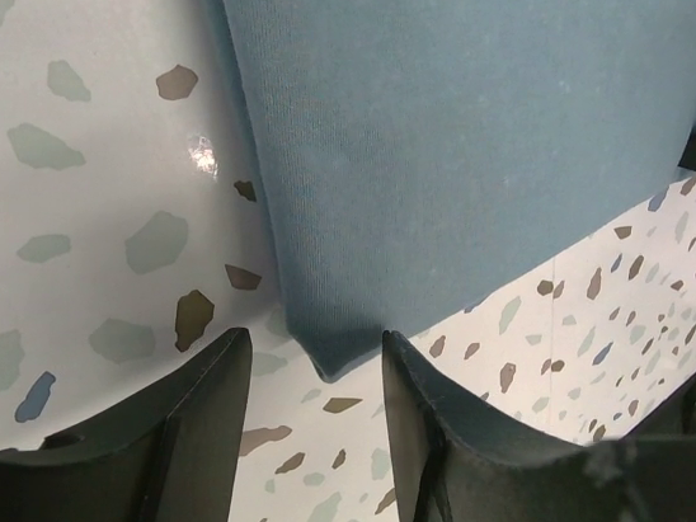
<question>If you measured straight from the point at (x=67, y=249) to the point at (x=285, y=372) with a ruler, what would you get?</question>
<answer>roughly 8.5cm</answer>
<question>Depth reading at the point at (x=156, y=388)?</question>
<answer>roughly 9.7cm</answer>
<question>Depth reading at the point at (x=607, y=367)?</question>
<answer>roughly 32.9cm</answer>
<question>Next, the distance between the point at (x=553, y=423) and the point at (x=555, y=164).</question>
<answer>roughly 19.4cm</answer>
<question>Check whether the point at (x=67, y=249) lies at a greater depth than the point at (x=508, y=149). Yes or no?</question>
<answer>no</answer>
